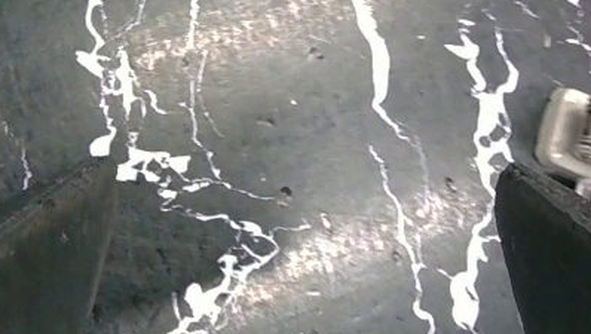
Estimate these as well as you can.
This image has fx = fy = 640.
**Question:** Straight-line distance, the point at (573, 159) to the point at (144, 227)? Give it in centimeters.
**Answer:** Estimated: 15.8 centimeters.

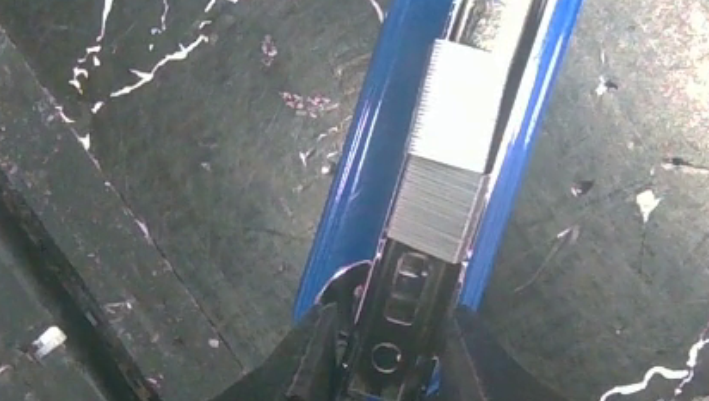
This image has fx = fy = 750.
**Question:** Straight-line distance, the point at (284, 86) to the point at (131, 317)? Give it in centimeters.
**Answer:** Estimated: 7.5 centimeters.

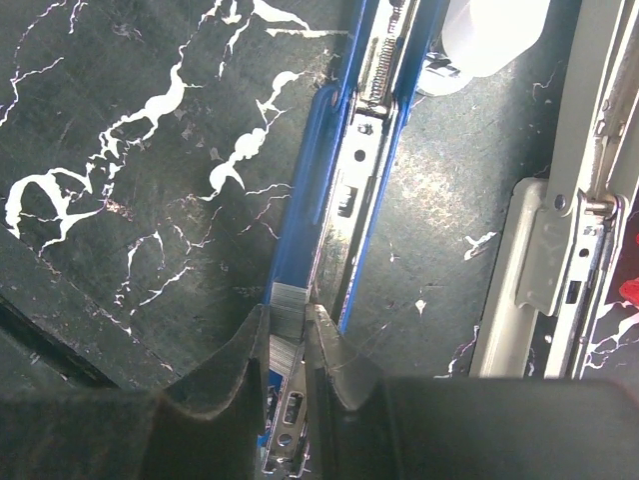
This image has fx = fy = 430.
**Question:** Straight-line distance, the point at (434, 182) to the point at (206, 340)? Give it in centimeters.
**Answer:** Estimated: 11.4 centimeters.

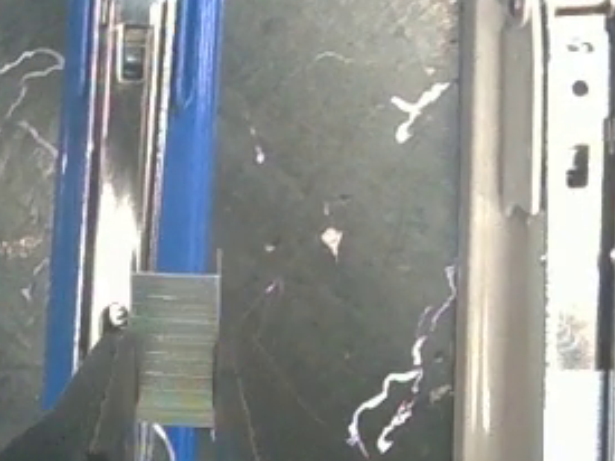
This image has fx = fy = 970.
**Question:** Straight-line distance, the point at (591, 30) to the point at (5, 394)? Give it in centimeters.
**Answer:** Estimated: 15.3 centimeters.

